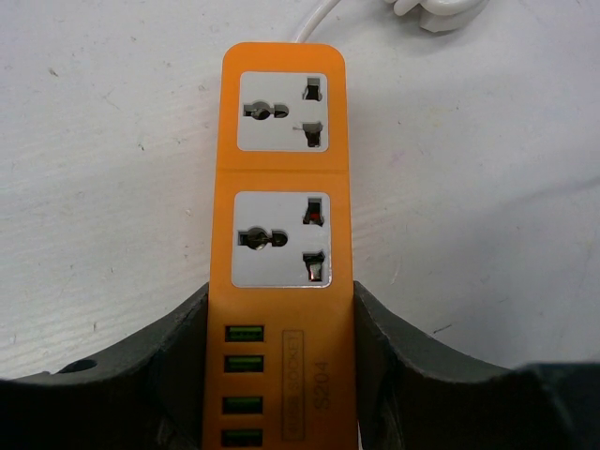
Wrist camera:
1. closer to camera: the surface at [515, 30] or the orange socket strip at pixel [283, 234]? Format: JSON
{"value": "orange socket strip at pixel [283, 234]"}
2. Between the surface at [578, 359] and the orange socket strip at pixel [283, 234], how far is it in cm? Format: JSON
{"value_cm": 15.4}
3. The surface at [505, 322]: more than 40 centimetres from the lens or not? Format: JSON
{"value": false}
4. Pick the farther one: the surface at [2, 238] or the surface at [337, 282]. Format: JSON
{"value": "surface at [2, 238]"}
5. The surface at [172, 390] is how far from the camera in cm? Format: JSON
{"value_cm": 8.6}
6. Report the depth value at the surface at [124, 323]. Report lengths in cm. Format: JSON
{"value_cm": 14.4}
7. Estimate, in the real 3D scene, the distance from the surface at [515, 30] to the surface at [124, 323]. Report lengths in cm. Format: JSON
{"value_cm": 25.6}
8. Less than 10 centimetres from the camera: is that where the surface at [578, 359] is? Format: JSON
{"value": false}
